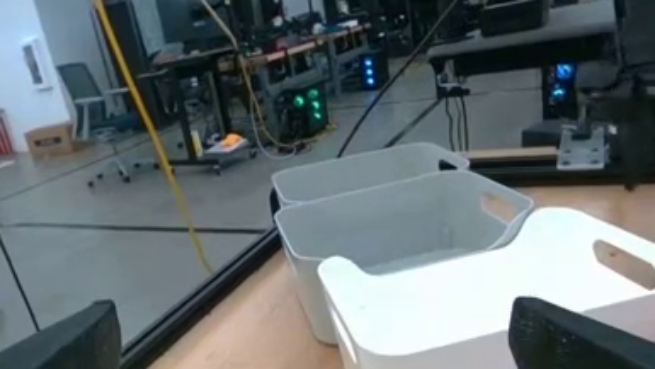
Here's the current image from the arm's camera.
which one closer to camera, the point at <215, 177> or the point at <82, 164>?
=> point at <215, 177>
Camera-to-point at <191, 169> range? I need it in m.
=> 4.67
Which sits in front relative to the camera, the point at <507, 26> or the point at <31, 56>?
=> point at <507, 26>
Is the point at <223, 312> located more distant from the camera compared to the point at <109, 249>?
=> nope
